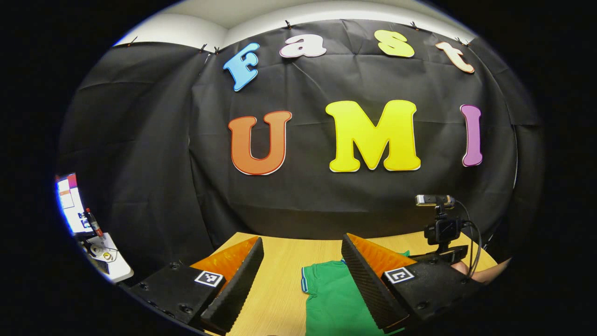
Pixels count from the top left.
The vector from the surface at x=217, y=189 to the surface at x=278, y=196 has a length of 28.2 centimeters.
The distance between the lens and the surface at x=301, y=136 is 51.1 centimeters.
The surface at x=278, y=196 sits 55.4 centimeters from the camera.
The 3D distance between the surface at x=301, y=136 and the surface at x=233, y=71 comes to 47.6 centimeters.
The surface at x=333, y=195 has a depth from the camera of 52.0 centimeters.
